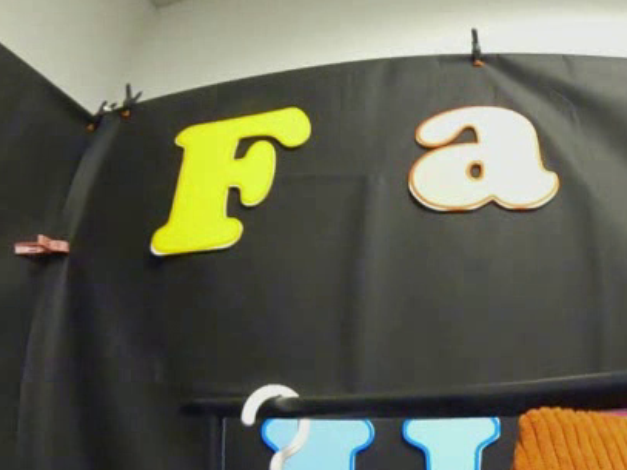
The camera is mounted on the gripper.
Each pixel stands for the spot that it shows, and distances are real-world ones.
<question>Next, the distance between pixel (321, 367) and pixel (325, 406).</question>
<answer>Just about 378 millimetres.</answer>
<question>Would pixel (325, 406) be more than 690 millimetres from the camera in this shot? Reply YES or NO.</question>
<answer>NO.</answer>
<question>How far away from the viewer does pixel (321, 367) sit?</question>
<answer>It's roughly 657 millimetres from the lens.</answer>
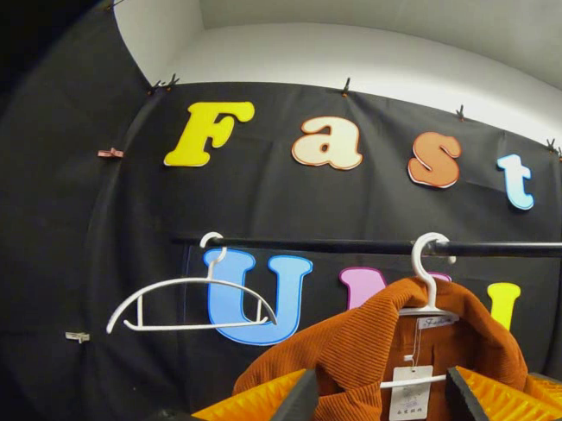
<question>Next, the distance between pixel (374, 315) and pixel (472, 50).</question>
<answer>Just about 2434 millimetres.</answer>
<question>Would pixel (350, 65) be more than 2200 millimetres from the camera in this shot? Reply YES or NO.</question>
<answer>NO.</answer>
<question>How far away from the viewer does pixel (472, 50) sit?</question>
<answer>It's roughly 1484 millimetres from the lens.</answer>
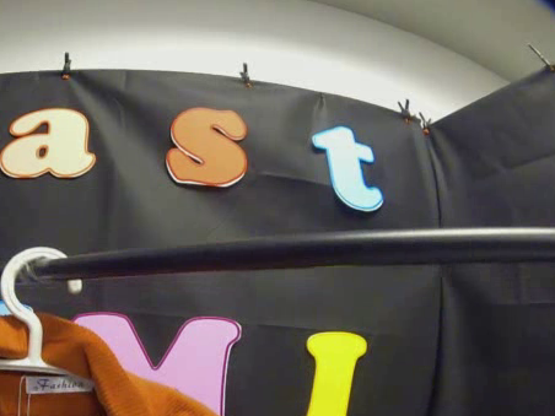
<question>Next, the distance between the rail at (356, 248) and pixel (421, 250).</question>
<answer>Just about 32 millimetres.</answer>
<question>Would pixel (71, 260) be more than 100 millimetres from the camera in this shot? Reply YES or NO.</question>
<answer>YES.</answer>
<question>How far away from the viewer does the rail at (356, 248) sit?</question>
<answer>It's roughly 183 millimetres from the lens.</answer>
